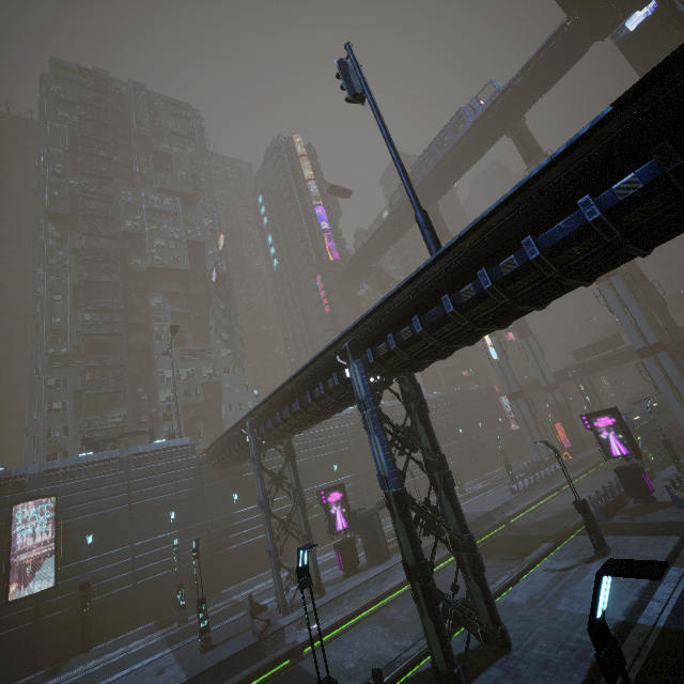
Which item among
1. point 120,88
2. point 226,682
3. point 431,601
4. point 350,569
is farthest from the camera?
point 120,88

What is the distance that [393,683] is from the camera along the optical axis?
13148 mm

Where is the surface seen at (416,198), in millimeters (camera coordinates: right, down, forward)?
(2386, -4617, 10984)

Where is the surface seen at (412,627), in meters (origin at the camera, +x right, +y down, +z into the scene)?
(3.56, 14.54, 17.39)

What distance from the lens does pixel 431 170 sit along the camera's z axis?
159ft

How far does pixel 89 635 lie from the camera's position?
980 inches

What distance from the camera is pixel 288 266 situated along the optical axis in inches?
2825

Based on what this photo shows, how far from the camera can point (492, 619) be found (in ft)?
40.2

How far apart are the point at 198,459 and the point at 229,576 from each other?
10886 mm

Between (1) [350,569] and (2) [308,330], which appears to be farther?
(2) [308,330]

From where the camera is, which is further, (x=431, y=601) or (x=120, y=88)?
(x=120, y=88)

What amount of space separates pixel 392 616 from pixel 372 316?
57.9ft

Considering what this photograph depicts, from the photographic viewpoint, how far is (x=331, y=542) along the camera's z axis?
37188 millimetres

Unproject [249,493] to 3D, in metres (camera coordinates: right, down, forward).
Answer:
(-9.47, 15.49, 35.03)

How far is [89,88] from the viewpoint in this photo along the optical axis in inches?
2363

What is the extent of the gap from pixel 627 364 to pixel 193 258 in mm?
91448

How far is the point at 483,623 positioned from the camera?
466 inches

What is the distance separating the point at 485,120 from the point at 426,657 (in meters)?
51.5

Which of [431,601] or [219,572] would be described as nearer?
[431,601]

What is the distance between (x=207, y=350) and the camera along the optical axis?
178 feet

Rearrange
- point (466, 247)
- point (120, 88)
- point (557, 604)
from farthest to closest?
point (120, 88) > point (557, 604) > point (466, 247)

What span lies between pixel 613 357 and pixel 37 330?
82.6m

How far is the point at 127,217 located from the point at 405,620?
199 feet
